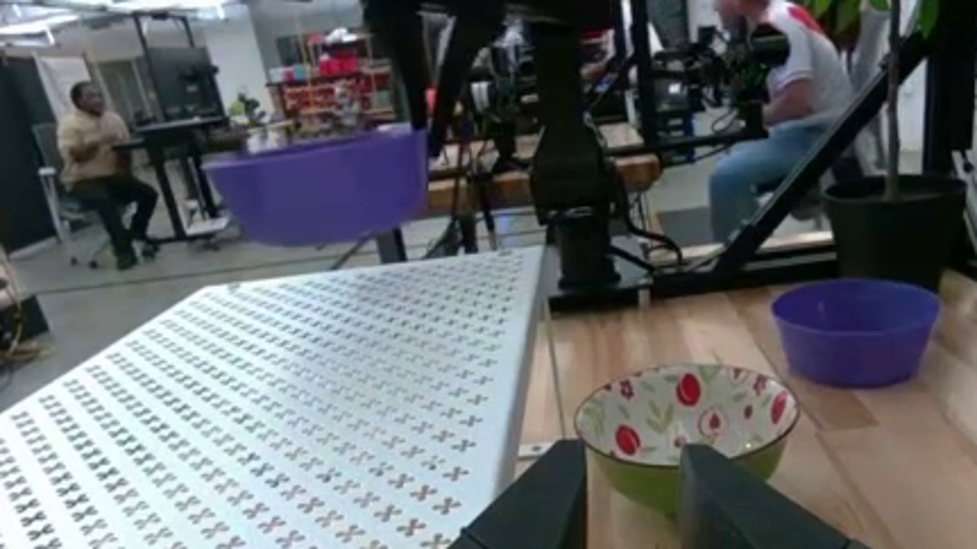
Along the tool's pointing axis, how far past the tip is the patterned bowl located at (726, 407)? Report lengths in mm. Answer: Still 299 mm.
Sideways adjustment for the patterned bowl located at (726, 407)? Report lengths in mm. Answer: 75 mm right to line up with the patterned bowl located at (726, 407).
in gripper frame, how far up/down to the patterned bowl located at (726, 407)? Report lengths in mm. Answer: The TCP, moving up or down in gripper coordinates to center on the patterned bowl located at (726, 407), needs to go 121 mm down.
